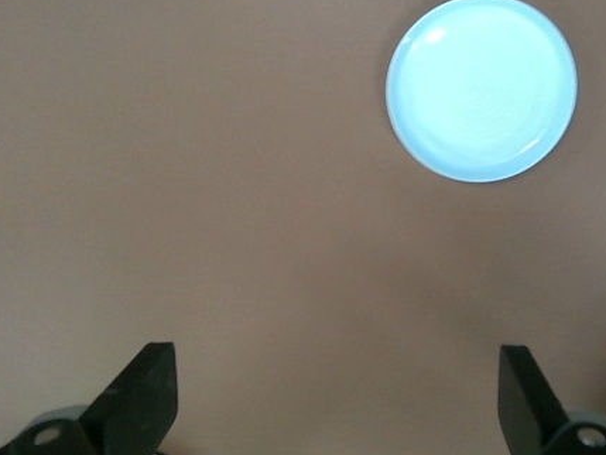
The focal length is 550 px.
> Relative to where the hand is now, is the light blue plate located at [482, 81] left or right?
right
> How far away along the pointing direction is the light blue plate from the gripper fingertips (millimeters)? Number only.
404
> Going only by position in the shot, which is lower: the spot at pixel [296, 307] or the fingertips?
the fingertips
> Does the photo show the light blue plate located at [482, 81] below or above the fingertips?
above
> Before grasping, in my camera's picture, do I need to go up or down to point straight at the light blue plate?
up
